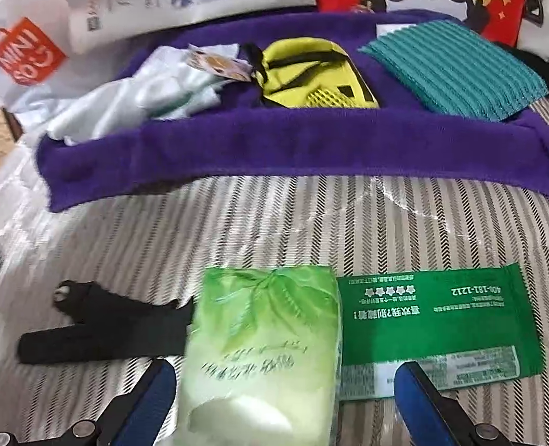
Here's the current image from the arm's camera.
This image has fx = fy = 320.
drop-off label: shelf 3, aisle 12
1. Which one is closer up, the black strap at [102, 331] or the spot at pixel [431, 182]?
the black strap at [102, 331]
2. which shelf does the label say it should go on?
shelf 3
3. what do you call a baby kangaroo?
a joey
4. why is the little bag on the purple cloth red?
it's not red, it's yellow and black
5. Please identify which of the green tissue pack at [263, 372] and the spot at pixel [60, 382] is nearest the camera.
the green tissue pack at [263, 372]
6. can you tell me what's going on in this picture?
a gripper is reaching toward a green packet on striped fabric, with a black strap-like item beside it and a purple cloth holding a small yellow bag and a teal ribbed item behind.
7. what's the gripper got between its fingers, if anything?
it's around a light green packet with leaves printed on it.
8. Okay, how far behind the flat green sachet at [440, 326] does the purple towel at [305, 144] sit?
5.3 cm
